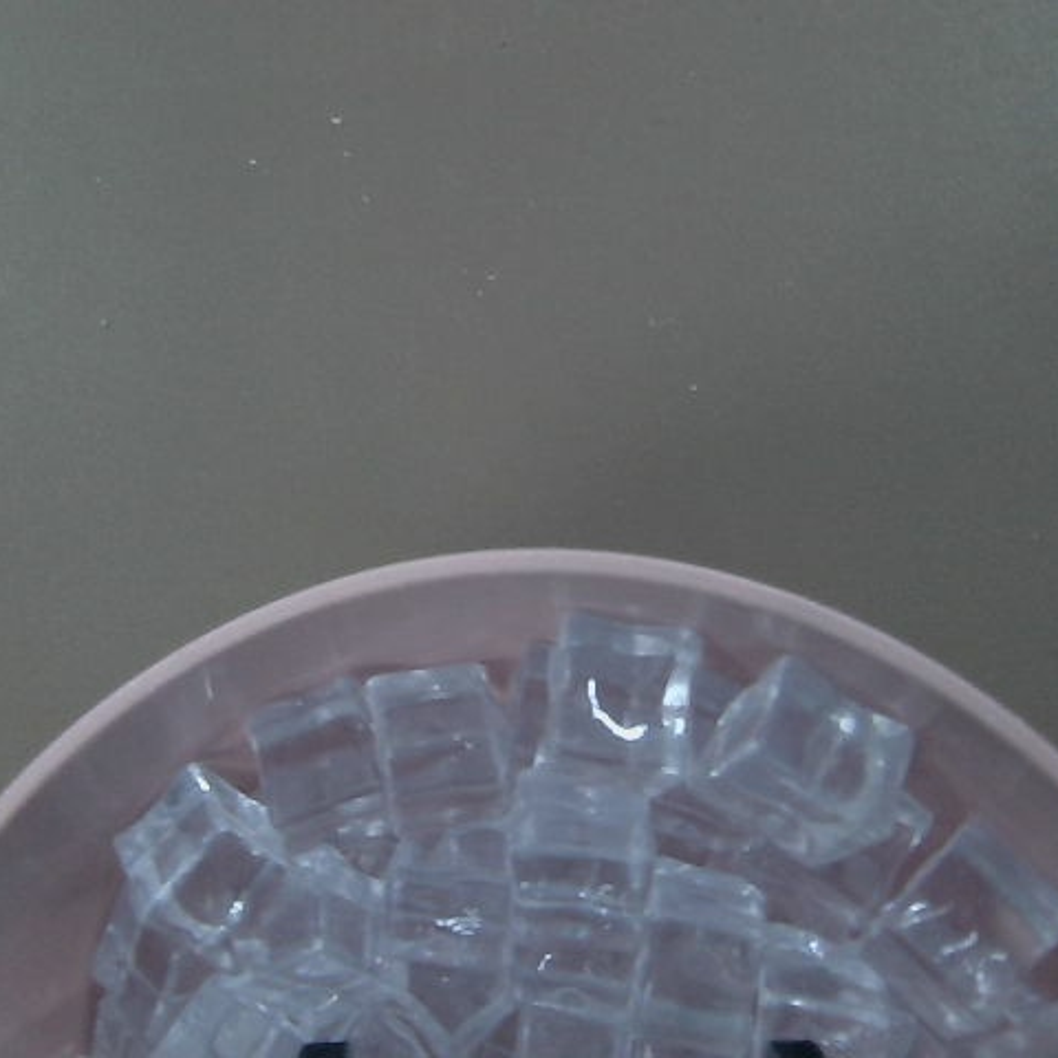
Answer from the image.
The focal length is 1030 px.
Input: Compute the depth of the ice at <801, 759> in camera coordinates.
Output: approx. 16.2 centimetres
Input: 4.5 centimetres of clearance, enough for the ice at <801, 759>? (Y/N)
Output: Y
